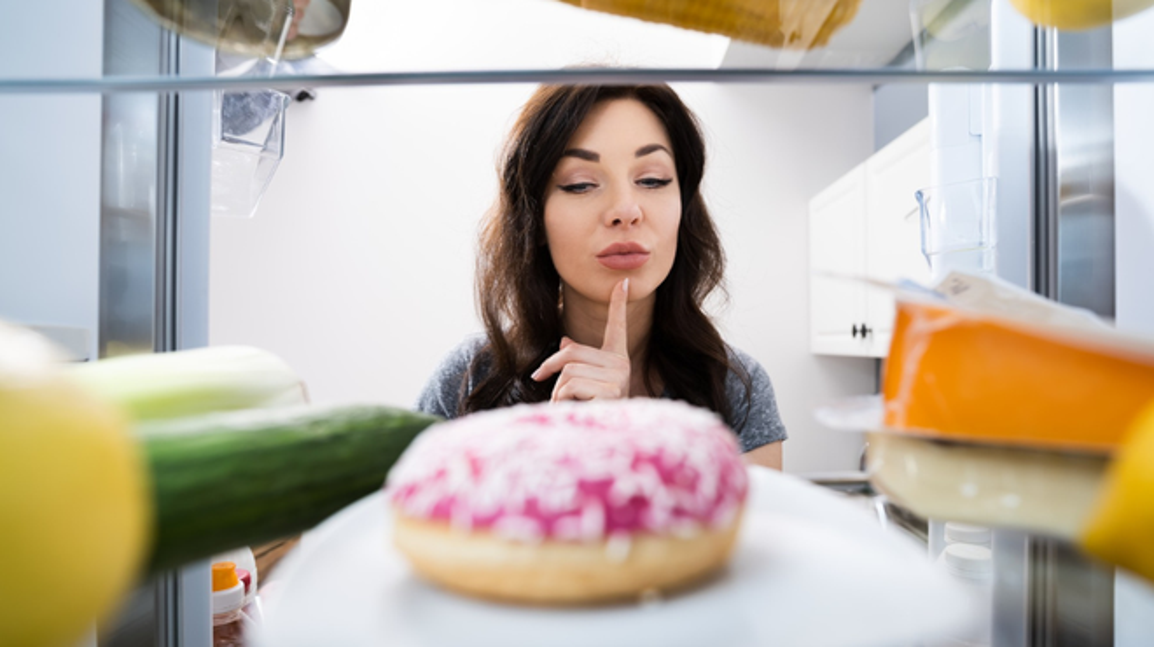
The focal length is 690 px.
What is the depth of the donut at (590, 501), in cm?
23.9
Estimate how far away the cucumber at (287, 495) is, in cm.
24.3
